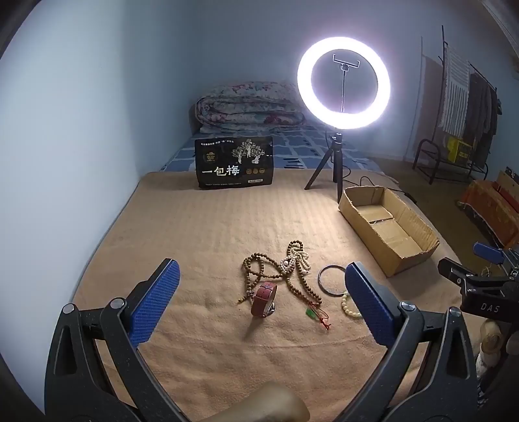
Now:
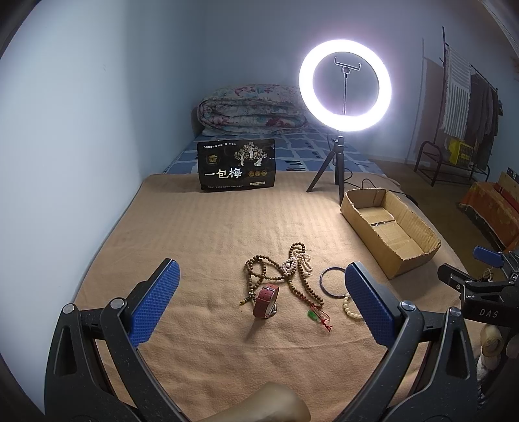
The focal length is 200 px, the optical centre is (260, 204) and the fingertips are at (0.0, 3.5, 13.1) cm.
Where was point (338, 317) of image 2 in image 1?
[337, 316]
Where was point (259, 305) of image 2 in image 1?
[257, 304]
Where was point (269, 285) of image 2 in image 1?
[267, 283]
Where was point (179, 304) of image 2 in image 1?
[177, 303]
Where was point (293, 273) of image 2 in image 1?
[291, 271]
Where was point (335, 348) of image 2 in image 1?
[334, 346]
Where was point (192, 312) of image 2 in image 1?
[190, 310]
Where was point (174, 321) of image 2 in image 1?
[172, 320]
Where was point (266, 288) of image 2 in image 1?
[264, 287]
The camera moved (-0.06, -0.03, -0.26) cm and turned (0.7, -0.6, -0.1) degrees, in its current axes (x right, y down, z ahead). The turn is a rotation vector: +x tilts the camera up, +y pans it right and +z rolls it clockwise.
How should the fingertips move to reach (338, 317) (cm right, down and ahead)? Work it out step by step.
Match in image 1: (337, 316)
Lens distortion: too large to triangulate
Depth: about 27.8 cm
Right of the camera: about 13.2 cm
Down from the camera: about 19.1 cm
Offset = (right, down, depth) - fingertips = (13.2, 19.1, 27.8) - (0.0, 3.5, 13.1) = (13.2, 15.6, 14.7) cm
Between the fingers? no
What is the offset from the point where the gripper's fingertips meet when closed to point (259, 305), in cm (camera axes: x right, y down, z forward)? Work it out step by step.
Match in image 1: (257, 304)
Lens distortion: small
With the camera's turn undone = (257, 304) rotated by (-0.7, 0.6, 0.1) degrees = (259, 307)
Disparity in y = 307 - 305 = 2 px, too small to triangulate
Depth: about 26.4 cm
Right of the camera: about -0.1 cm
Down from the camera: about 14.7 cm
Offset = (right, down, depth) - fingertips = (-0.1, 14.7, 26.4) - (0.0, 3.5, 13.1) = (-0.1, 11.2, 13.3) cm
Between the fingers? no
